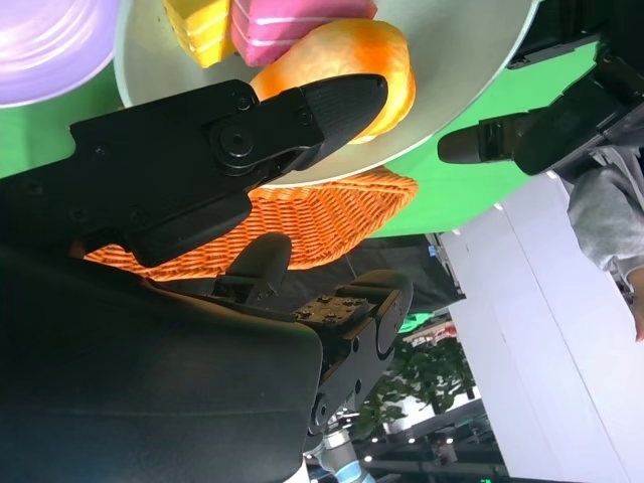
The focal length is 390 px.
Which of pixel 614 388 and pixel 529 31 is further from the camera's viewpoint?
pixel 614 388

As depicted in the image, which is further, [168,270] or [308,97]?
[168,270]

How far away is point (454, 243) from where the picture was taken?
2658 millimetres

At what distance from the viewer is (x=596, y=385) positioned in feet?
6.282

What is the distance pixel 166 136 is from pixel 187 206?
0.046ft

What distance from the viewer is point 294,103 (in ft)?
0.292

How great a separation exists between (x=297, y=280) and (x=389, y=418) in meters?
3.523

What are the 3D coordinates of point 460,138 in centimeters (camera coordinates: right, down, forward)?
(8.9, -6.8, 25.9)

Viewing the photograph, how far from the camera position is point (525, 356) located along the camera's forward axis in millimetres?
2232

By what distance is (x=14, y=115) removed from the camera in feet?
0.867

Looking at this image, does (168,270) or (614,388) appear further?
(614,388)

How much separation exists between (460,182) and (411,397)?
13.047 feet

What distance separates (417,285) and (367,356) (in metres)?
1.080

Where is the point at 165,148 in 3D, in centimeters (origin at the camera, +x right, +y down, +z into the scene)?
(-3.1, -1.8, 7.4)

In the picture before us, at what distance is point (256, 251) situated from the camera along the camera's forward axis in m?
0.138

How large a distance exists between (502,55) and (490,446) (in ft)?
19.465

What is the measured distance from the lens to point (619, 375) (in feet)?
6.023

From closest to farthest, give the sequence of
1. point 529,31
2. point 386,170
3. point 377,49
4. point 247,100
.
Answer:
point 247,100
point 377,49
point 529,31
point 386,170

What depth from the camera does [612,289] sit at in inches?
73.21

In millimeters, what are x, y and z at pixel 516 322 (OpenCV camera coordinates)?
(1113, 481, 2278)

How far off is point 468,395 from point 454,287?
3.678 metres

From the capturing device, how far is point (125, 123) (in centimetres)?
7.1

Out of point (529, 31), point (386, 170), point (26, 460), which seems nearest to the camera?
point (26, 460)
